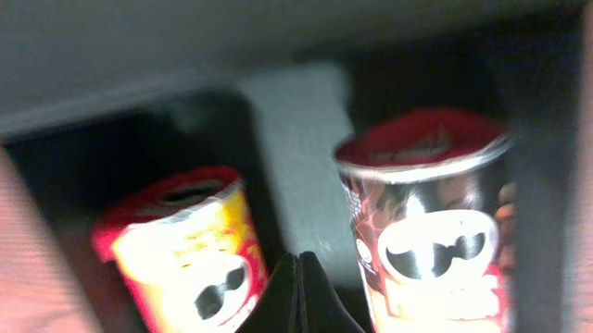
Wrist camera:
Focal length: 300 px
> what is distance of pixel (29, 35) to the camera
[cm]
10.6 centimeters
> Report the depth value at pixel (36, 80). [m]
0.108 meters
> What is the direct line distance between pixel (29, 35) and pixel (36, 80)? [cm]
1.6 centimeters
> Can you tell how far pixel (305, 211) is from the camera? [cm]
18.7 centimeters
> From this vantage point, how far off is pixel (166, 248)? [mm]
128 millimeters
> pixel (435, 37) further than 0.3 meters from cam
no
